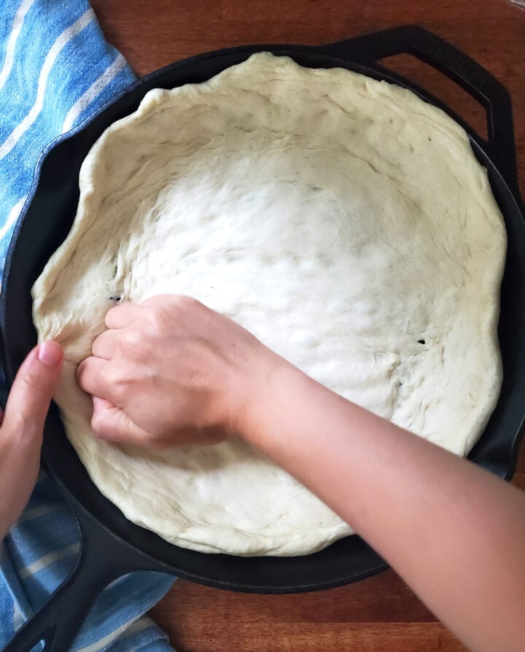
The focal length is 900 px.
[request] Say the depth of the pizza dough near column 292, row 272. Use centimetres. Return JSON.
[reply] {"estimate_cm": 55.9}
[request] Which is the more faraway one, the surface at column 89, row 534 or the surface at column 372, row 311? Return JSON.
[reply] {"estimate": "surface at column 372, row 311"}
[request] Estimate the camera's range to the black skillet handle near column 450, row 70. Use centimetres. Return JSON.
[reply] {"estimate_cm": 52.1}
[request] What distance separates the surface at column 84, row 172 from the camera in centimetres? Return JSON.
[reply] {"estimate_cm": 50.4}
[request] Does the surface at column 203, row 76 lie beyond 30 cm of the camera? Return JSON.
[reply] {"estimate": true}
